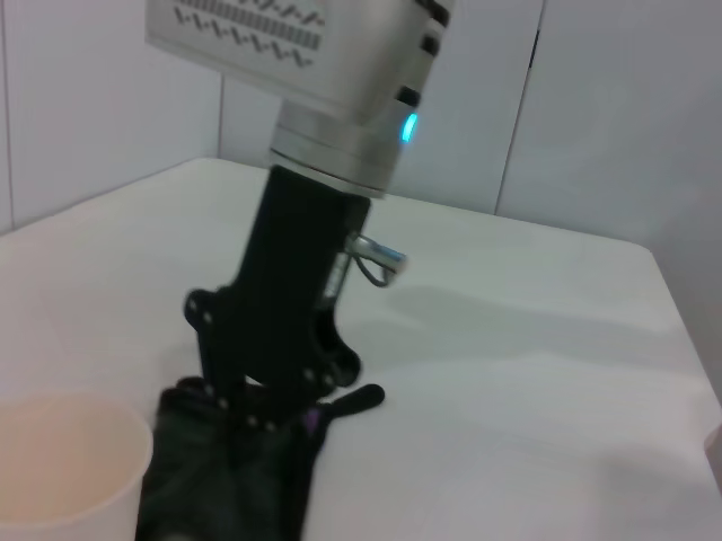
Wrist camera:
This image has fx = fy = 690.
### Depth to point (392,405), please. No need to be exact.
It's 44 centimetres away.

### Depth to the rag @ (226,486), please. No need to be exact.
It's 35 centimetres away.

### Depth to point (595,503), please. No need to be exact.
It's 38 centimetres away.

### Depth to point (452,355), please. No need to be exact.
It's 52 centimetres away.

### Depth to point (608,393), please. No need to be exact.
It's 50 centimetres away.

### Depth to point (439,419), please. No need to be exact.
It's 44 centimetres away.

